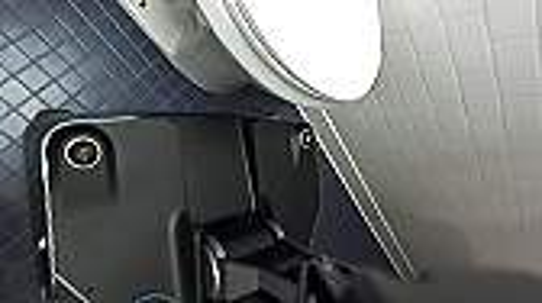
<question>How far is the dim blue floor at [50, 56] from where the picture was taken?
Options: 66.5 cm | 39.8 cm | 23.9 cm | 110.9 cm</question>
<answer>66.5 cm</answer>
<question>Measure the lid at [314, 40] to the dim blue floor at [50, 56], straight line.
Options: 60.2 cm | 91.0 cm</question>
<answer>60.2 cm</answer>
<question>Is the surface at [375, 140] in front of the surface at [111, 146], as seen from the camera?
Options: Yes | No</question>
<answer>No</answer>
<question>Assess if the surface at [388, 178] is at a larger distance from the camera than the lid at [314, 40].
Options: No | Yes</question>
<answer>Yes</answer>
